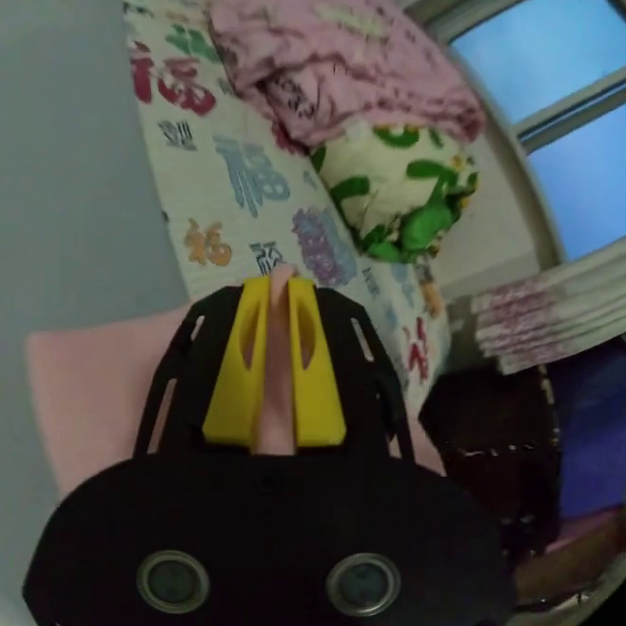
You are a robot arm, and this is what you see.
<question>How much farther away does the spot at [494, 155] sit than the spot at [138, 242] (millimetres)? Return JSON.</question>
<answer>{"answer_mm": 723}</answer>
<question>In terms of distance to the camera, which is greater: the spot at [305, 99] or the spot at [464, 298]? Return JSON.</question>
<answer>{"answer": "spot at [464, 298]"}</answer>
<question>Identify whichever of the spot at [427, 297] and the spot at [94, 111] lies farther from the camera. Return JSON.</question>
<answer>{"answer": "spot at [427, 297]"}</answer>
